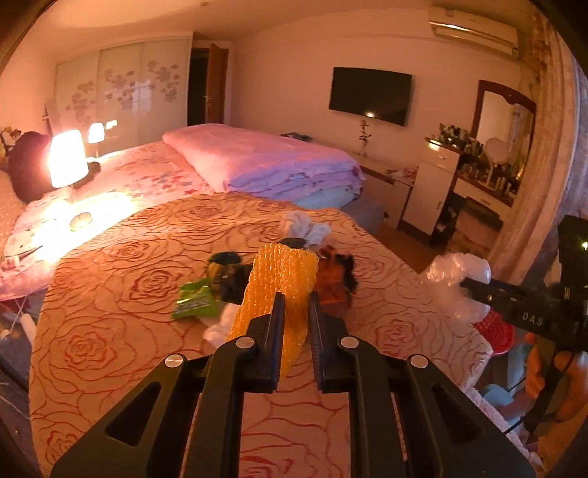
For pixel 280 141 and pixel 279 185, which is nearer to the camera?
pixel 279 185

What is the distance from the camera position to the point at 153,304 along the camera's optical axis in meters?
0.231

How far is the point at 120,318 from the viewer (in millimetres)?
201

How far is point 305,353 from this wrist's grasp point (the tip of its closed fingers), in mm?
117

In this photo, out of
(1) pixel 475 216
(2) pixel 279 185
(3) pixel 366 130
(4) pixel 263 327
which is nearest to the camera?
(4) pixel 263 327

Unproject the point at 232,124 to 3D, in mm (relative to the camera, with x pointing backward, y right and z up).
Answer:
(-3864, -1196, 2339)

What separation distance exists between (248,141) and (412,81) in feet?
5.282

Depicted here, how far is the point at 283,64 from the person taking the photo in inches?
94.87

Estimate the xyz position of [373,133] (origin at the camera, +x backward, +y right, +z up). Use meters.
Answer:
(-1.976, 0.792, 1.112)

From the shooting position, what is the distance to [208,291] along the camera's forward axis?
226 millimetres

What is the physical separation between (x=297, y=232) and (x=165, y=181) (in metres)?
0.880

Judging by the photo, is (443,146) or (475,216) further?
(475,216)

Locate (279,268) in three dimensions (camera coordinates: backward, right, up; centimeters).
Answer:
(-13.6, -0.9, -1.4)

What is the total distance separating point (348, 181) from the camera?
1.193 metres

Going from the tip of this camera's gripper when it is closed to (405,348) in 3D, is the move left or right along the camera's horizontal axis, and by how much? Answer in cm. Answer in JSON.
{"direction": "right", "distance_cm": 13.3}

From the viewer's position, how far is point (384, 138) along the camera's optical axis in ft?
6.239

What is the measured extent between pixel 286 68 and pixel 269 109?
718mm

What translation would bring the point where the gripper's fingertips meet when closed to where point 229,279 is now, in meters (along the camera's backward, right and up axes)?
(-0.100, -0.067, -0.001)

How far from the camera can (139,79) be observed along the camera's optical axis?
203.5 cm

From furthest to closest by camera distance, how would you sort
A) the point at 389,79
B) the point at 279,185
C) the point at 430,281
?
the point at 389,79, the point at 279,185, the point at 430,281

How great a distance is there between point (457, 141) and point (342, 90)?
4.285ft

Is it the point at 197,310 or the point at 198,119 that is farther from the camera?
the point at 198,119

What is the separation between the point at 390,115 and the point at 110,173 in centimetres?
230.0

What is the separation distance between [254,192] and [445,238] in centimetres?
155.5

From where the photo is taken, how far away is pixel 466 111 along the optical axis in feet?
3.972

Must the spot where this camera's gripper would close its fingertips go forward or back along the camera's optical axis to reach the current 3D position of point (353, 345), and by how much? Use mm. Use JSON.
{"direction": "back", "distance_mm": 57}

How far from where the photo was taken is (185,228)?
38.2 cm
